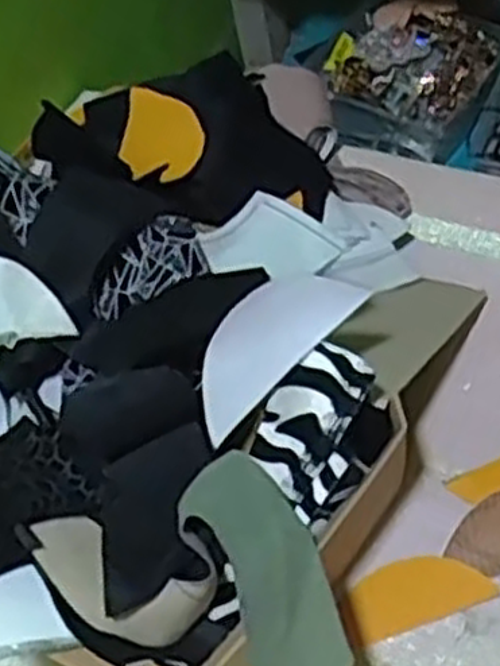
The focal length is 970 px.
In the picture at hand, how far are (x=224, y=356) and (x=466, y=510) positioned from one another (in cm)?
19.2

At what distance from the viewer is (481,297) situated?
65.9 cm

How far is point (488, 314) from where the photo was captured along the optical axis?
65.6 cm

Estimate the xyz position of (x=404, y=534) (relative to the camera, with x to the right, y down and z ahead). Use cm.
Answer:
(9.3, 12.0, 57.5)

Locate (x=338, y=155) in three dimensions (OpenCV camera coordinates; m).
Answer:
(0.068, -0.136, 0.734)

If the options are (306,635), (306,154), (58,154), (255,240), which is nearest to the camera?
(306,635)

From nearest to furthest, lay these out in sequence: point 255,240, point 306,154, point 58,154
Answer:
point 255,240 < point 58,154 < point 306,154

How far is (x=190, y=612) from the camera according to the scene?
1.513ft

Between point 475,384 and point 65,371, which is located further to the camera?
point 475,384

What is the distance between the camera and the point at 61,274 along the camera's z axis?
527 mm

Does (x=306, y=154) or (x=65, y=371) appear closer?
(x=65, y=371)

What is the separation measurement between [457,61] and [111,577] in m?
0.63

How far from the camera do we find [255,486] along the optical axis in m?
0.47

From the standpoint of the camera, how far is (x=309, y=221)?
20.40 inches

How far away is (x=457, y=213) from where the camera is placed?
69.8cm

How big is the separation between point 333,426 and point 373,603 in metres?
0.13

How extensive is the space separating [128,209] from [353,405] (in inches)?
6.70

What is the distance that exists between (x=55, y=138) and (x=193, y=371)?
0.18m

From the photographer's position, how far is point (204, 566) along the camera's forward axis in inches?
17.90

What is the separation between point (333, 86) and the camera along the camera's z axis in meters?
0.91

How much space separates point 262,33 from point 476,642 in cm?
67.9

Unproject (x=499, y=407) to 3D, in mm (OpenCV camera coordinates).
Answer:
(165, 49, 629)

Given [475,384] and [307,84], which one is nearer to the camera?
[475,384]
